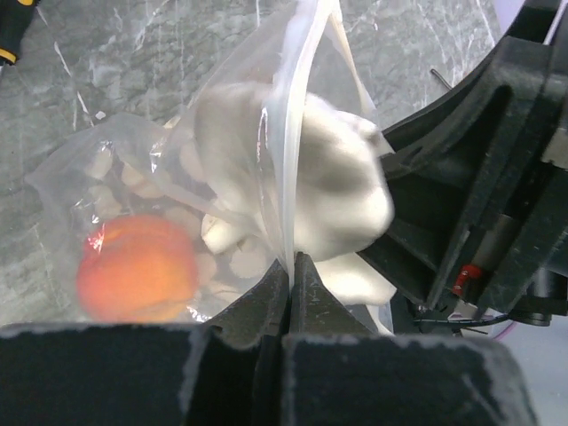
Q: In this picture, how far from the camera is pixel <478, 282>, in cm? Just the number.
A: 13.5
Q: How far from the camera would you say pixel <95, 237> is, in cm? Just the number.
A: 31.1
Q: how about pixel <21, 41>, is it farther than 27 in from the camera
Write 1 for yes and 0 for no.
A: 0
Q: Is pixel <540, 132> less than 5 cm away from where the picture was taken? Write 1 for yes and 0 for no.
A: 0
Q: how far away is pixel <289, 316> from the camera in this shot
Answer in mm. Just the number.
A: 90
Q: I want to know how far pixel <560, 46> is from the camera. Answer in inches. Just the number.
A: 3.5
